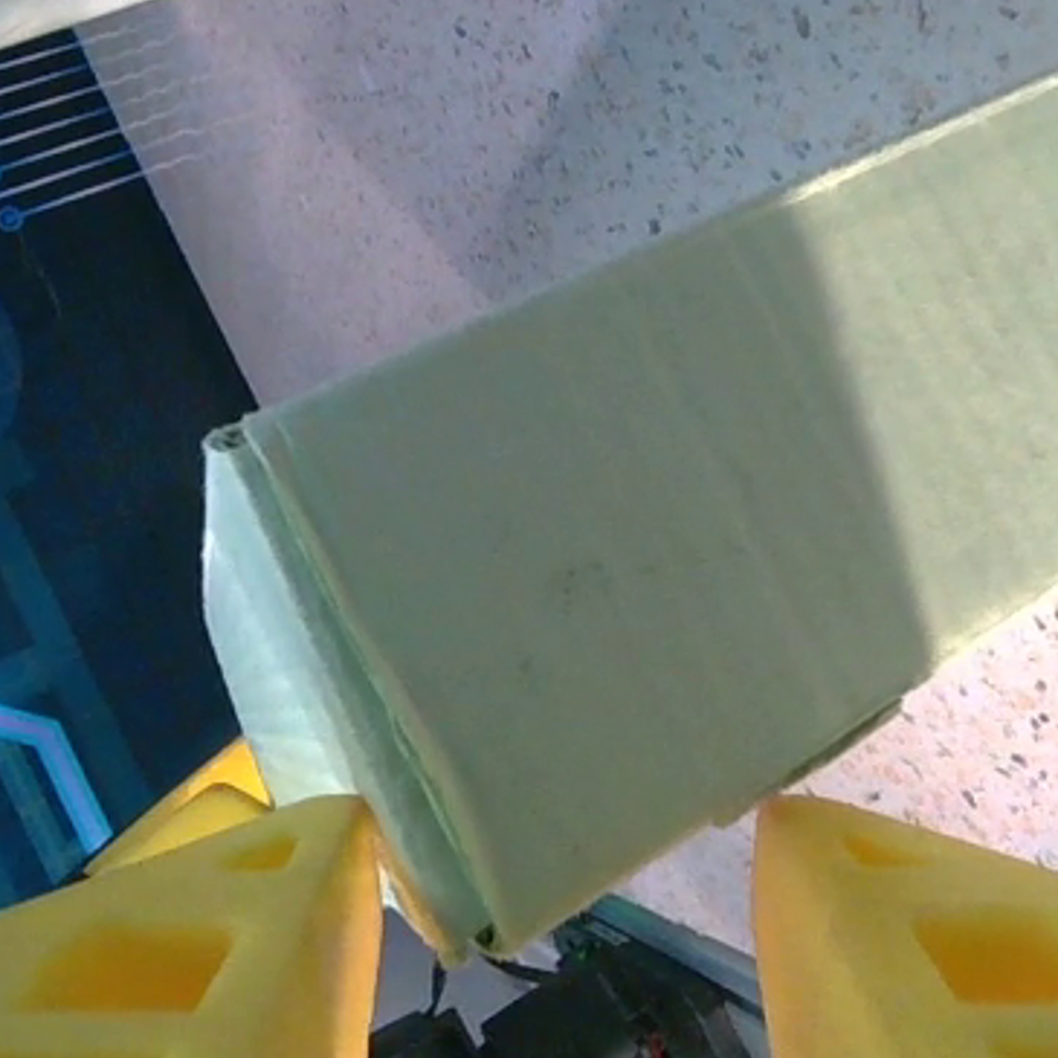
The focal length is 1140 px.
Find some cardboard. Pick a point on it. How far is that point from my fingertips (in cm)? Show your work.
Where the fingertips would meet: at (569, 853), depth ≈ 9.3 cm
Cardboard: at (584, 566), depth ≈ 8.3 cm
Forward = object depth - fingertip depth = 8.3 - 9.3 = -1.0 cm
Right of the fingertips ≈ 0.1 cm
Down from the fingertips ≈ -2.5 cm
Total distance = √(forward² + right² + down²) = √((-1.0)² + 0.1² + (-2.5)²) = 2.7 cm
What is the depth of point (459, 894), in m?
0.079
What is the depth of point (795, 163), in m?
0.173
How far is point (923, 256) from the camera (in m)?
0.096
